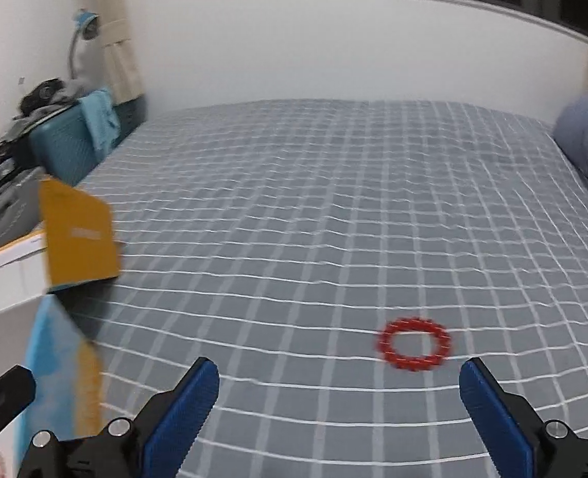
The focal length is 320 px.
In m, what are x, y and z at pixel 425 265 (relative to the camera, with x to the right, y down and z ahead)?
(0.178, 0.034, 0.404)

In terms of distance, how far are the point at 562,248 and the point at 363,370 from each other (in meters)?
0.420

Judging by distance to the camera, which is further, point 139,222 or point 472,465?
point 139,222

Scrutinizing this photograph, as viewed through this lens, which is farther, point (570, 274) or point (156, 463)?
point (570, 274)

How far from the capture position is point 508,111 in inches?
32.63

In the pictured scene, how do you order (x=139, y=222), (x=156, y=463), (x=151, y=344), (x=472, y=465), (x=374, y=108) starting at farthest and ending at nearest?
(x=374, y=108) > (x=139, y=222) > (x=151, y=344) > (x=472, y=465) > (x=156, y=463)

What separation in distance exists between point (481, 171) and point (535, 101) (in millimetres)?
510

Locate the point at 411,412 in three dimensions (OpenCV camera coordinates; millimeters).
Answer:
(100, 152, 235)

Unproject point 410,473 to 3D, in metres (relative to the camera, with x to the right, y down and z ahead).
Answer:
(0.086, 0.184, 0.187)

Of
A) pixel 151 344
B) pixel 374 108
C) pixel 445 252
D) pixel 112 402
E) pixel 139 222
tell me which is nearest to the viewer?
pixel 112 402

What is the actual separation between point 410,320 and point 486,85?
0.916 meters

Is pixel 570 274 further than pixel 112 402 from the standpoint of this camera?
Yes

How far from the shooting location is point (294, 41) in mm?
903

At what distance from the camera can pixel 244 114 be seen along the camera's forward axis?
958 millimetres

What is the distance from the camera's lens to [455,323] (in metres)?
0.312

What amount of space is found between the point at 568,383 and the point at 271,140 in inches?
31.87

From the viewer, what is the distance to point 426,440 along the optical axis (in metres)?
0.209

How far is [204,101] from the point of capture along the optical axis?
42.90 inches

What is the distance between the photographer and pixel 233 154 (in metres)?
0.803

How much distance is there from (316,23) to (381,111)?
1.206 feet

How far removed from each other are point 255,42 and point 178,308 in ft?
3.047

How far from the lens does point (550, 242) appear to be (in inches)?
16.26

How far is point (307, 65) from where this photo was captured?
939 millimetres
